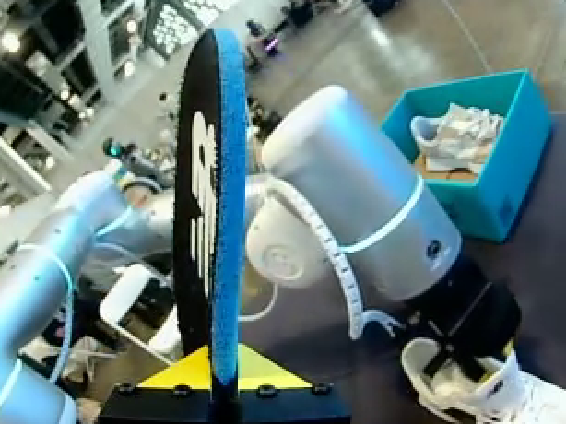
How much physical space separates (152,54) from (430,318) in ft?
24.812

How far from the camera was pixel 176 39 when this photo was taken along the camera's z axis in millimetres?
6753

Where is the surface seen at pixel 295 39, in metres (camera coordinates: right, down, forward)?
(0.324, -3.299, 6.971)

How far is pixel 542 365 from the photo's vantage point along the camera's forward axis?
1.327 ft

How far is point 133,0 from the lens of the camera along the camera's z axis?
20.944ft

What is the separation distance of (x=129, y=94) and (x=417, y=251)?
7.041 m

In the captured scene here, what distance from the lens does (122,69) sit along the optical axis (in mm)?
6586

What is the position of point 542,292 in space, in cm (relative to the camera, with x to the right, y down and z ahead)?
(39.4, 11.9, 47.8)

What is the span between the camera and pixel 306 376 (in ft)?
2.340

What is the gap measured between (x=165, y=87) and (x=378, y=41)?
3.916 metres

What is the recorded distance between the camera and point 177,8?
22.024 ft

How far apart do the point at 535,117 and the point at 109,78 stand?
7.255 metres

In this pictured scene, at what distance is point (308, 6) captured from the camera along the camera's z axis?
22.238ft

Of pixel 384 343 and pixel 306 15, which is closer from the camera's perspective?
pixel 384 343

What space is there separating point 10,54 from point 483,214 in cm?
720.0

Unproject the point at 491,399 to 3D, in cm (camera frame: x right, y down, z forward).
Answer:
(22.1, 19.0, 32.6)

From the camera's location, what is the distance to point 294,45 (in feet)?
22.464

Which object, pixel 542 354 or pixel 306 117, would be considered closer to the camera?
pixel 306 117

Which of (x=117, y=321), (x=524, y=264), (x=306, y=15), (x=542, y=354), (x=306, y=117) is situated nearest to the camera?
(x=306, y=117)

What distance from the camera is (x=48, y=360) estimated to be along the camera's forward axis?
133.53 inches

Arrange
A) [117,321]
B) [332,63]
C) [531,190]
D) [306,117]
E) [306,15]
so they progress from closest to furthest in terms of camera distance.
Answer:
[306,117]
[531,190]
[117,321]
[332,63]
[306,15]

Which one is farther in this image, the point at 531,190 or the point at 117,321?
the point at 117,321

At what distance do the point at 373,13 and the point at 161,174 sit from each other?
4.303 m
